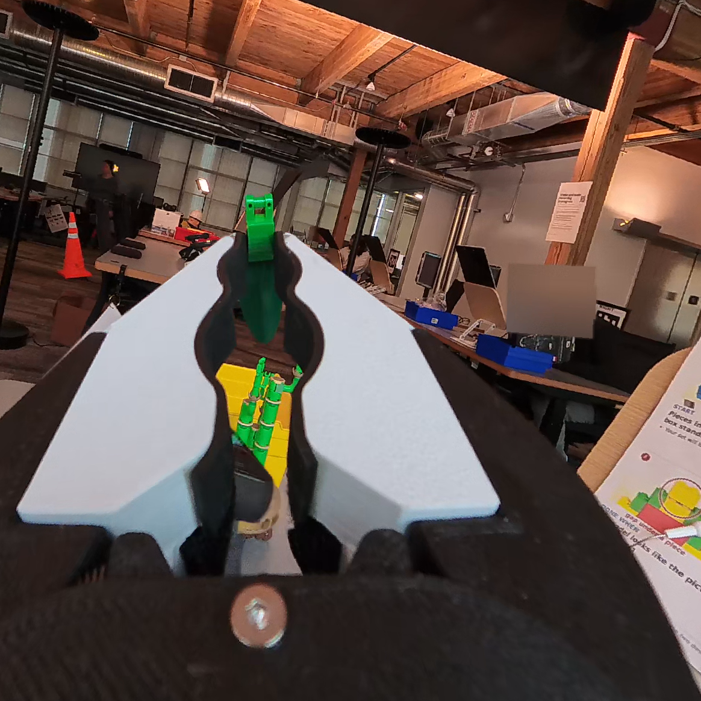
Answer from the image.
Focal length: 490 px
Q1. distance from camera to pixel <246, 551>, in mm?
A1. 551 mm or so.

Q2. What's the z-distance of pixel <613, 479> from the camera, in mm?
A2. It's about 479 mm away.

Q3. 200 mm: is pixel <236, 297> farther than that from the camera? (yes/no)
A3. no

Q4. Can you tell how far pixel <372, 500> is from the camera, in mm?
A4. I'd estimate 71 mm.

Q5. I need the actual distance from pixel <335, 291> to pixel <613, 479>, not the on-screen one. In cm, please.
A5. About 44.6 cm apart.

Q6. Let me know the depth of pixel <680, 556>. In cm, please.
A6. About 41.5 cm.

